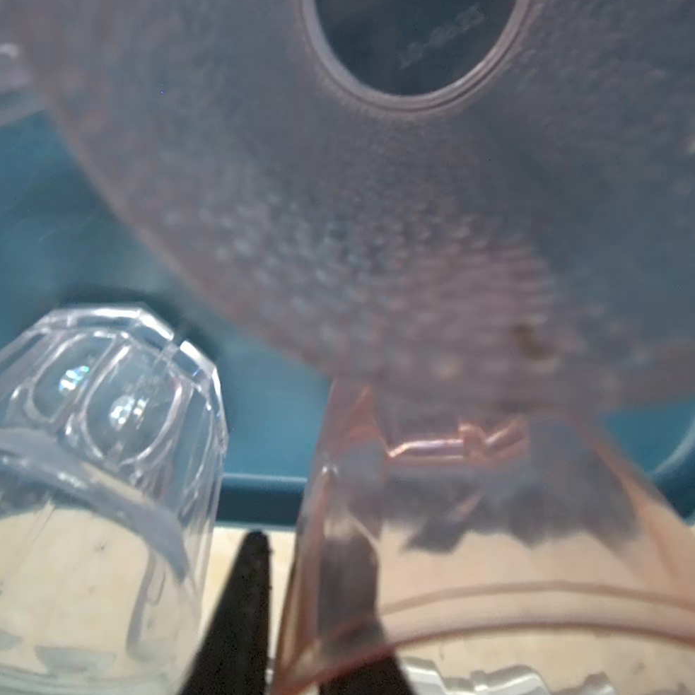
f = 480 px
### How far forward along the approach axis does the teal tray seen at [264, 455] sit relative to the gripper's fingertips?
56 mm.

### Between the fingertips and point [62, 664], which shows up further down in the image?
Point [62, 664].

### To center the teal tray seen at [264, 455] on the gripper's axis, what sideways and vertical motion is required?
8 mm to the left, then 24 mm down.

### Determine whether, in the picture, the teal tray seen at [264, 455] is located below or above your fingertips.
Above.

